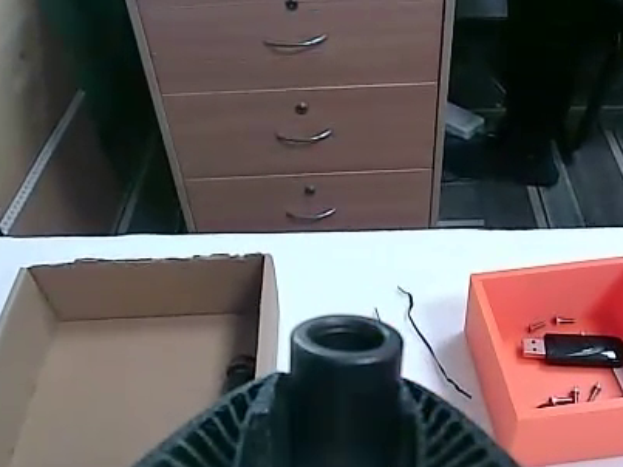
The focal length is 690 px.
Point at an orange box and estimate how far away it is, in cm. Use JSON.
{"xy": [611, 297], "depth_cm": 41.7}
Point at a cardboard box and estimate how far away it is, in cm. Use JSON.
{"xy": [108, 351], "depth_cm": 43.1}
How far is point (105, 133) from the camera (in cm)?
157.8
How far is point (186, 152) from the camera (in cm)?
124.1
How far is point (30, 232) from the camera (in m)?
1.250
